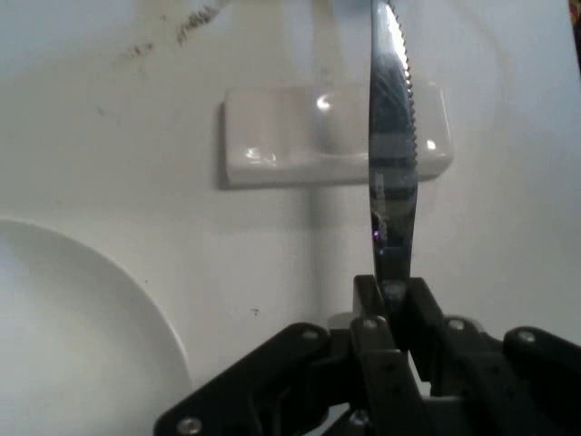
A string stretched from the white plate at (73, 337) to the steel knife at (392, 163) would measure 16 centimetres.
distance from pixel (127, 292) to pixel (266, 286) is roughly 6 centimetres
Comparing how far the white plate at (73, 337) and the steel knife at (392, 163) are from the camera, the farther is the white plate.
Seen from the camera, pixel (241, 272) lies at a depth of 26 centimetres.
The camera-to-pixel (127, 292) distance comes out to 23 centimetres.
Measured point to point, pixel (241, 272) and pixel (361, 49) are 13 centimetres apart.
